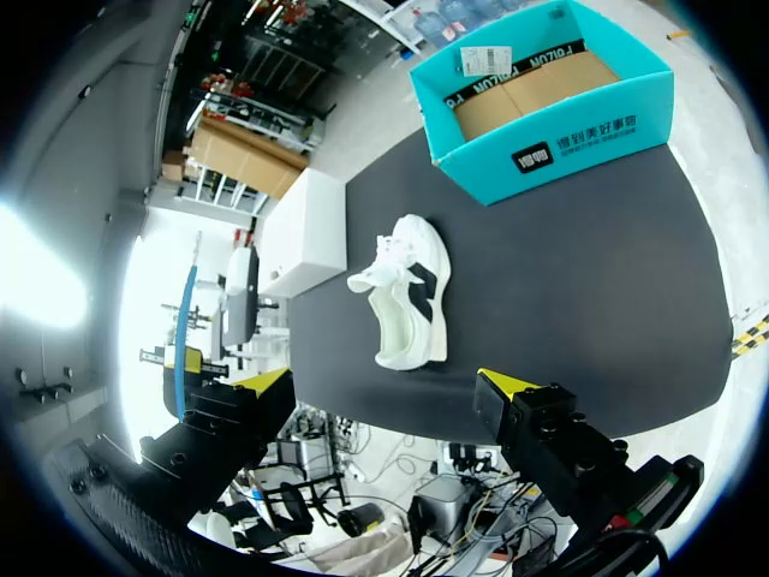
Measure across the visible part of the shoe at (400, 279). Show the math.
Real size ≈ 23.4 cm
Opposite edges: (385, 236), (430, 360)
Apparent size = sqrt((430 - 385)^2 + (360 - 236)^2) = 132 px
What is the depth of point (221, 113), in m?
2.192
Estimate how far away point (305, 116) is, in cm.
312.1
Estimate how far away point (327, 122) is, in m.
3.117
